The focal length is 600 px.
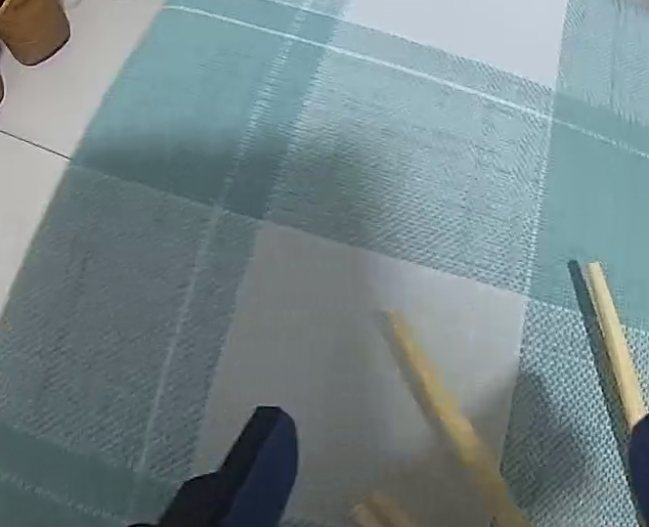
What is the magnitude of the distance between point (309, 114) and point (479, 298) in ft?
0.234

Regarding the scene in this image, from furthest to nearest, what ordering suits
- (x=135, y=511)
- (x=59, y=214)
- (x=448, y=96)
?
(x=448, y=96) → (x=59, y=214) → (x=135, y=511)

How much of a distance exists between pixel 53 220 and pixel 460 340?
0.115m

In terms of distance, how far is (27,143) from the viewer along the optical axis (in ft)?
2.071

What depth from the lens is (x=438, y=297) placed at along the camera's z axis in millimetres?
156

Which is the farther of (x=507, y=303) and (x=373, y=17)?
(x=373, y=17)

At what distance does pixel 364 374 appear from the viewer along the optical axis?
14.8cm

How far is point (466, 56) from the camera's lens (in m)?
0.184

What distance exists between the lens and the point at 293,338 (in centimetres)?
14.9

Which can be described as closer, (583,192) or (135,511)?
(135,511)

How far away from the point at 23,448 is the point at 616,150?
0.642ft

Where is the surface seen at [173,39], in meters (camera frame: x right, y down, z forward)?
(-0.050, -0.069, 0.177)

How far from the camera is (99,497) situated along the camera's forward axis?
0.132m

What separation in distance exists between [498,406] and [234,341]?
0.227 feet

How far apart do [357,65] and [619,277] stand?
103mm

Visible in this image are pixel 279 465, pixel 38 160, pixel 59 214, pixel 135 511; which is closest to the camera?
pixel 279 465

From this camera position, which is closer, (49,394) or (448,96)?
(49,394)

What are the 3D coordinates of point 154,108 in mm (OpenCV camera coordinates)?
(-51, -44, 168)

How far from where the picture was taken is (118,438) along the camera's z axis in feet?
0.449

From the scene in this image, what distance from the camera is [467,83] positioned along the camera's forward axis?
0.593ft

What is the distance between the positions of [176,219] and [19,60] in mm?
666

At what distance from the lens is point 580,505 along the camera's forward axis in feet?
0.457

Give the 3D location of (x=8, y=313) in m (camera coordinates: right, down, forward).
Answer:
(-0.085, 0.012, 0.144)
